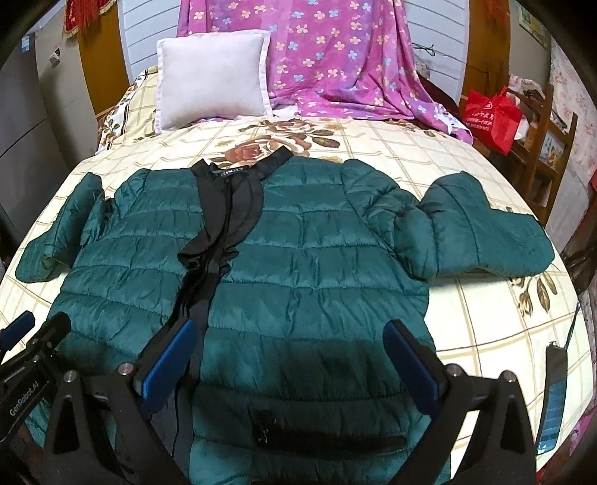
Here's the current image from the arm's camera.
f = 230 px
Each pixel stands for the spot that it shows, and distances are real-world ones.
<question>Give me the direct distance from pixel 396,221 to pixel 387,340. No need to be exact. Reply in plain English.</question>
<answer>The distance separating pixel 396,221 and pixel 387,340 is roughly 15 cm.</answer>
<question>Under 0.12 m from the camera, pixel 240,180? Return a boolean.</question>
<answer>False</answer>
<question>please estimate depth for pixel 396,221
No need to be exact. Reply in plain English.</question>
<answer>In this image, the depth of pixel 396,221 is roughly 21 cm.</answer>
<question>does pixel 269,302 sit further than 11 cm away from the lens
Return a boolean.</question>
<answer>True</answer>
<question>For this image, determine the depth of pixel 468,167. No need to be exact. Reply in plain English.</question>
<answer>The range from the camera to pixel 468,167 is 42 cm.</answer>
